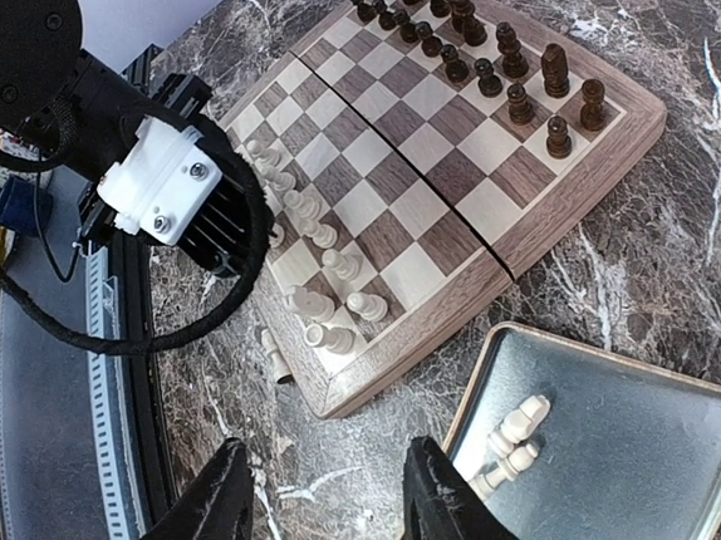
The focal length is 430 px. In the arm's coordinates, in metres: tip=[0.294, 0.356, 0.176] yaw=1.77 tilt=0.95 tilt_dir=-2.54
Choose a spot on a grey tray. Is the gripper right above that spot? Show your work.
Grey tray: at (639, 441)
Going straight down, the gripper lands at: (464, 425)
Offset right in the image ≈ 0.100 m
Offset up in the image ≈ -0.022 m
Image right, in the arm's axes = (cos(yaw), sin(yaw)) = (cos(1.77), sin(1.77)) = (-0.198, 0.980)
Image up, in the arm's axes = (-sin(yaw), cos(yaw)) = (-0.980, -0.198)
Move = offset right × image right + offset up × image up = 0.100 × (-0.198, 0.980) + (-0.022) × (-0.980, -0.198) = (0.002, 0.102) m
Goal = tip + move = (0.294, 0.356) + (0.002, 0.102) = (0.296, 0.458) m
Length of the move = √(0.002² + 0.102²) = 0.102 m
Lined up (within 0.02 m)? 0.102 ≥ 0.02, so no
